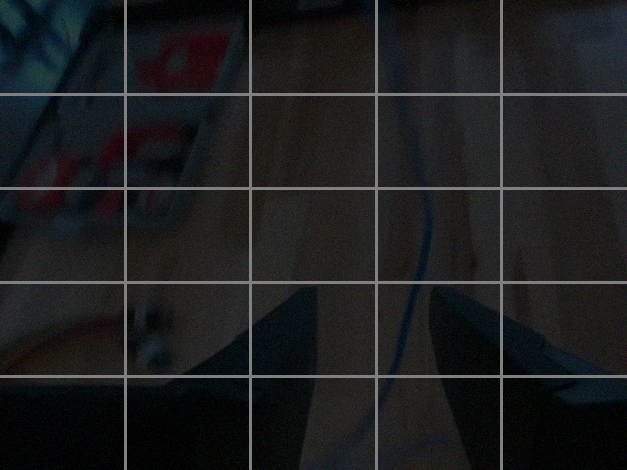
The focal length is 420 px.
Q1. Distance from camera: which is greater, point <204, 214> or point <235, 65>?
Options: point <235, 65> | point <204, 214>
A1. point <235, 65>

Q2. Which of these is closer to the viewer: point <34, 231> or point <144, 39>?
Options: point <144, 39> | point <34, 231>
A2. point <34, 231>

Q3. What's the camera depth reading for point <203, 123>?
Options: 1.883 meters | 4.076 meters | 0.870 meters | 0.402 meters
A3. 0.402 meters

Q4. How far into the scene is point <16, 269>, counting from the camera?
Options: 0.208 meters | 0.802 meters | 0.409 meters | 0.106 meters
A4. 0.409 meters

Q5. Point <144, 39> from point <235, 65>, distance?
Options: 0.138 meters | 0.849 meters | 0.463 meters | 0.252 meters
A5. 0.138 meters

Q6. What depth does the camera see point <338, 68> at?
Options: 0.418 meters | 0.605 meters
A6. 0.418 meters

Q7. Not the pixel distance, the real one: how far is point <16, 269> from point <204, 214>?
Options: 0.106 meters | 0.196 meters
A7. 0.196 meters

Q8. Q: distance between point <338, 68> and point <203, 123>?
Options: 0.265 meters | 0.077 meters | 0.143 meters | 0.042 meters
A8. 0.143 meters

